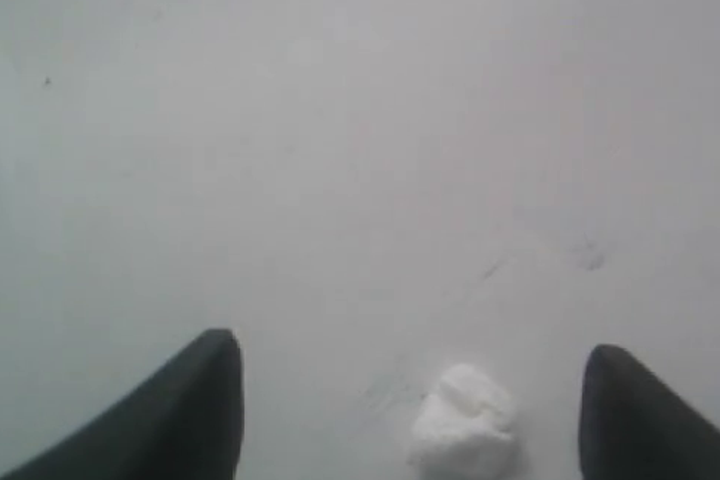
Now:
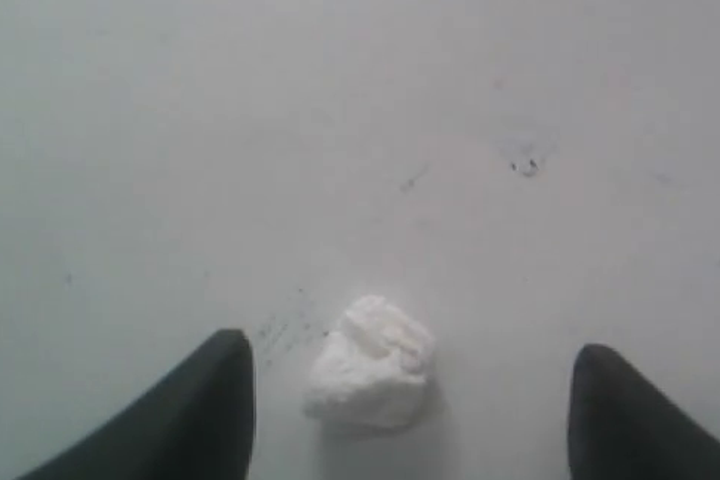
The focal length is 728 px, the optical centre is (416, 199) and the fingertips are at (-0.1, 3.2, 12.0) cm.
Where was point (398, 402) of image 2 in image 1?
[489, 456]
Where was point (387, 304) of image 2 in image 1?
[476, 372]
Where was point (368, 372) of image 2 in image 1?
[463, 427]
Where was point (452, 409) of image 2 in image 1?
[533, 466]
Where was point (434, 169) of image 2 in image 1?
[513, 261]
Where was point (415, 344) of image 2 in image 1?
[501, 407]
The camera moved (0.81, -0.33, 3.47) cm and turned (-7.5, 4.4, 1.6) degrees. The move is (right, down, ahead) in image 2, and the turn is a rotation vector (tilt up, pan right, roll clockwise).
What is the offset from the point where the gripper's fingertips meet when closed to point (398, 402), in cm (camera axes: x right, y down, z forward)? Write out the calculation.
In image 1: (489, 456)
Lens distortion: small
With the camera's turn undone = (489, 456) rotated by (7.5, -4.4, -1.6) degrees = (437, 351)
Disparity in y = 351 - 402 = -51 px
Pixels from centre = 351 - 199 = 152 px
Depth = (focal length * move down - pixels from centre * move ahead) / disparity = (728 * (-0.33) - 152 * 3.47) / (-51) = (-240.24 - 527.44) / (-51) = -767.68 / (-51) = 15.1 cm
Right of the camera = (x - centre x) * depth / focal length = (398 - 416) * 15.1 / 728 = -0.4 cm
Down from the camera = (y - centre y) * depth / focal length = (402 - 199) * 15.1 / 728 = 4.2 cm
From the fingertips = (right, down, depth) - fingertips = (-0.4, 4.2, 15.1) - (-0.1, 3.2, 12.0) = (-0.3, 1.0, 3.1) cm
Between the fingers? no
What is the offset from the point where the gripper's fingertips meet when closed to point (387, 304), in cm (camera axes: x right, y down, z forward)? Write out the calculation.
In image 1: (476, 372)
Lens distortion: small
With the camera's turn undone = (476, 372) rotated by (7.5, -4.4, -1.6) degrees = (423, 272)
Disparity in x = 423 - 387 = 36 px
Pixels from centre = 423 - 416 = 7 px
Depth = (focal length * move right - pixels from centre * move ahead) / disparity = (728 * 0.81 - 7 * 3.47) / 36 = (589.68 - 24.29) / 36 = 565.39 / 36 = 15.7 cm
Right of the camera = (x - centre x) * depth / focal length = (387 - 416) * 15.7 / 728 = -0.6 cm
Down from the camera = (y - centre y) * depth / focal length = (304 - 199) * 15.7 / 728 = 2.3 cm
From the fingertips = (right, down, depth) - fingertips = (-0.6, 2.3, 15.7) - (-0.1, 3.2, 12.0) = (-0.5, -0.9, 3.7) cm
Between the fingers? no
